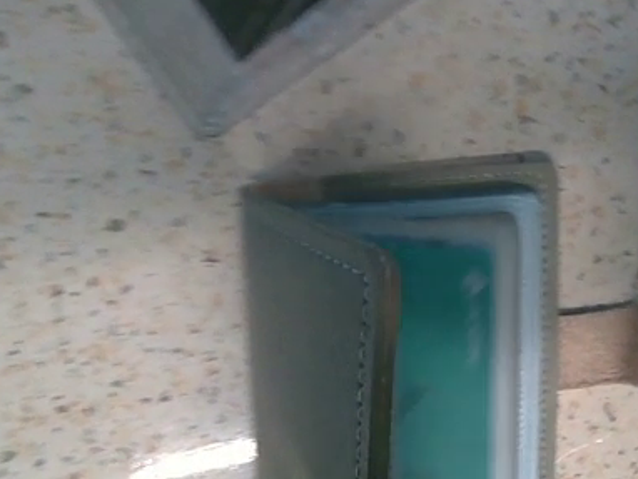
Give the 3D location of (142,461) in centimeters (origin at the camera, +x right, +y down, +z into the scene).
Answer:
(-4.8, 6.1, 17.5)

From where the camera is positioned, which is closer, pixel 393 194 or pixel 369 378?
pixel 369 378

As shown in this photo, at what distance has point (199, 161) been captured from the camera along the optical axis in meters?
0.162

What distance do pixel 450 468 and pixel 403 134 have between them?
0.088 metres

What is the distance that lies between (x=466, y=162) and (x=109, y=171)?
87 millimetres

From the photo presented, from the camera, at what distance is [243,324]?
169 mm

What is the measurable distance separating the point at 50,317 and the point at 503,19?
134mm

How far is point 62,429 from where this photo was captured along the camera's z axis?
174 mm

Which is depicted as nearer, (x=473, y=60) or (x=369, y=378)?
(x=369, y=378)

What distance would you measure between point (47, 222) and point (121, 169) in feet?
0.075

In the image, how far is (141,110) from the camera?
160 millimetres

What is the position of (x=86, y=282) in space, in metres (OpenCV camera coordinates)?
(-0.058, 0.011, 0.167)

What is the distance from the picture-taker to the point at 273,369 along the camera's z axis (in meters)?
0.153

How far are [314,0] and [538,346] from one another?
0.107m

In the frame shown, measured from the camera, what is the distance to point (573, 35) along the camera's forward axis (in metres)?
0.157

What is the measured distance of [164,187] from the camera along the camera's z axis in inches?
6.43

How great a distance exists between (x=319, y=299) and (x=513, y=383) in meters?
0.075

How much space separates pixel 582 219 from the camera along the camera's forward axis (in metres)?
0.165

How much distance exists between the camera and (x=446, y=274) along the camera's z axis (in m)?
0.160

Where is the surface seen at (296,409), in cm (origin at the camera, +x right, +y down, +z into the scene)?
(-0.5, 3.7, 13.9)
